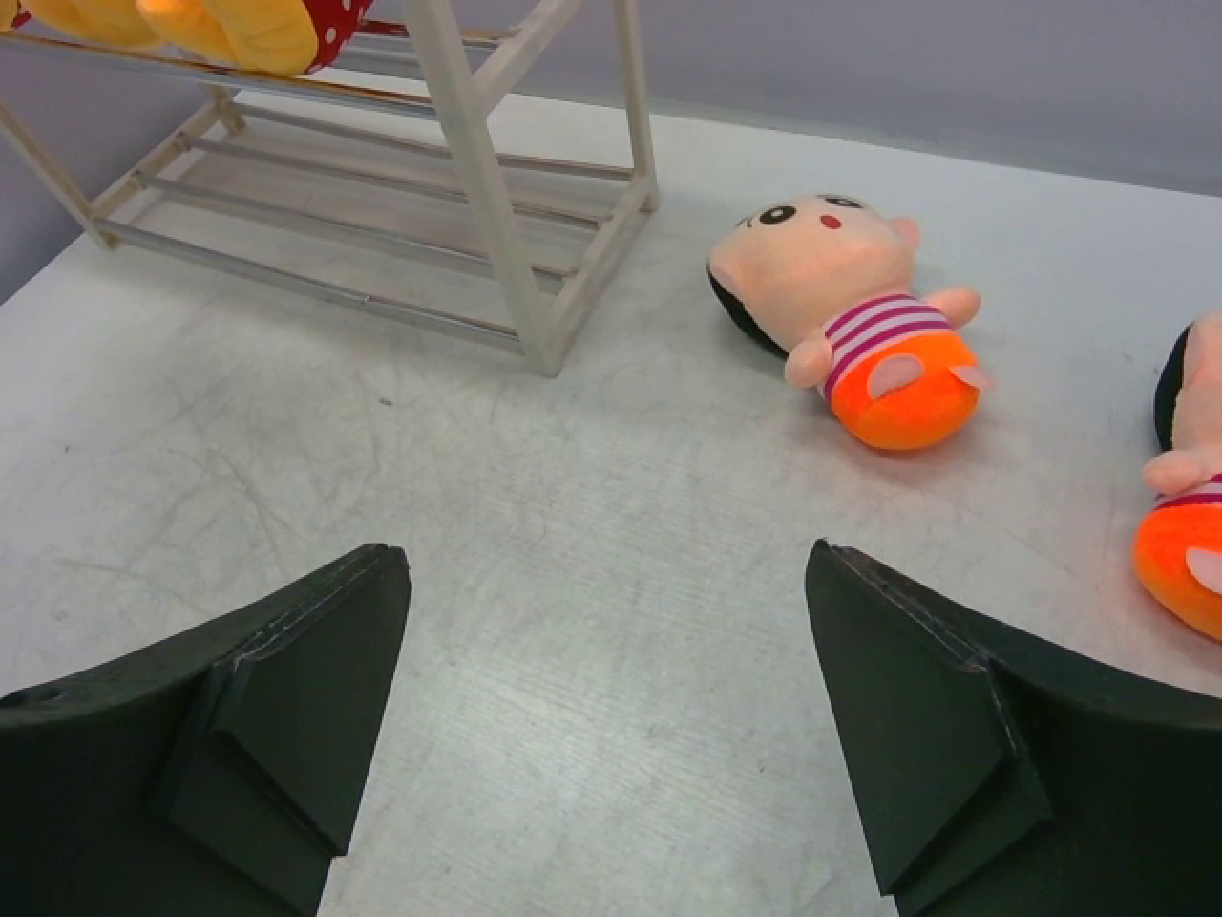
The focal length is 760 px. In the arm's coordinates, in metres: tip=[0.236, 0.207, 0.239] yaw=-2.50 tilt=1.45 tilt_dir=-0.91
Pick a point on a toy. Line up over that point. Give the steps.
Toy: pixel (812, 276)
Going straight down, the gripper lands at: (683, 780)
Gap right in the picture ~ 0.091 m
Gap up in the picture ~ 0.242 m
Picture right, in the arm's axes = (cos(yaw), sin(yaw)) = (cos(-2.50), sin(-2.50)) = (-0.801, -0.598)
Picture up, in the arm's axes = (-sin(yaw), cos(yaw)) = (0.598, -0.801)
Move = gap right * picture right + gap up * picture up = 0.091 * (-0.801, -0.598) + 0.242 * (0.598, -0.801) = (0.072, -0.248) m
Target = tip + move = (0.236, 0.207) + (0.072, -0.248) = (0.308, -0.041) m
Distance to move = sqrt(0.072**2 + (-0.248)**2) = 0.258 m
Lined up already (within 0.02 m)? 0.258 >= 0.02, so no
